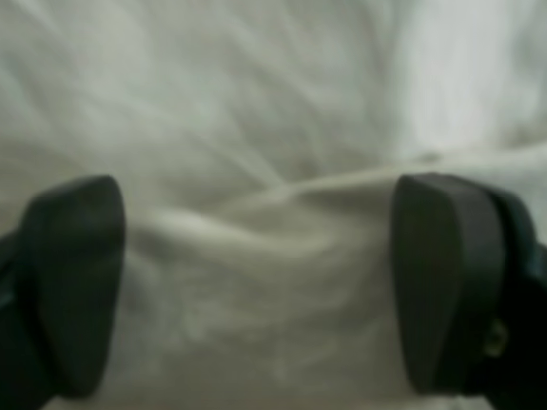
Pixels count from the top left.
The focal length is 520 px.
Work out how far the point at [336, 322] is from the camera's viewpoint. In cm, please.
13.3 cm.
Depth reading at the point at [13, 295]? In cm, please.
7.8 cm.
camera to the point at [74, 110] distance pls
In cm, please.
13.0 cm.
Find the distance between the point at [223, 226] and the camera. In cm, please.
13.3 cm.
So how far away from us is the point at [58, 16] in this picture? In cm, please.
12.9 cm.
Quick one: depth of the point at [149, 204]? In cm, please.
13.4 cm.
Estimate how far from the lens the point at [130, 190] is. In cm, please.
13.3 cm.
